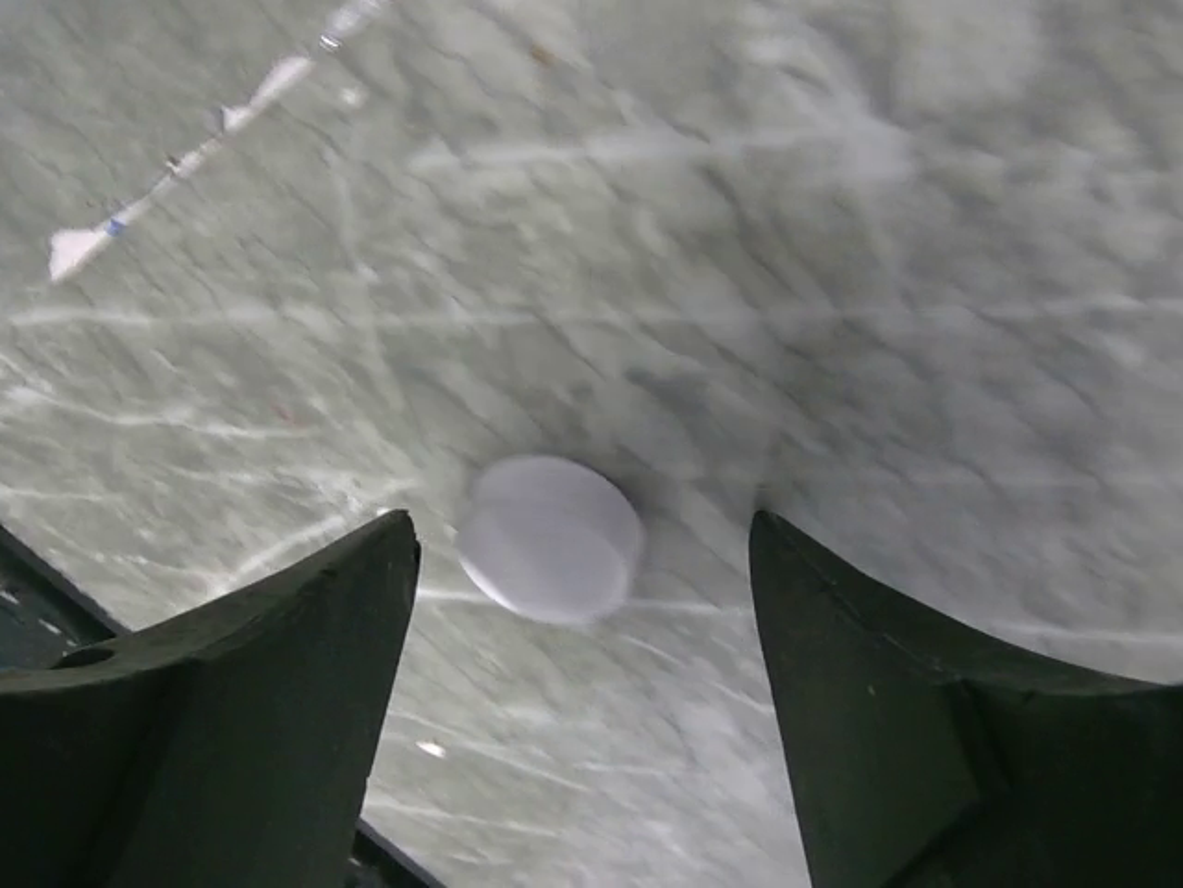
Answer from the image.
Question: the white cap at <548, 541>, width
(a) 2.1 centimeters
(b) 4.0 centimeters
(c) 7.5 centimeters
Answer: b

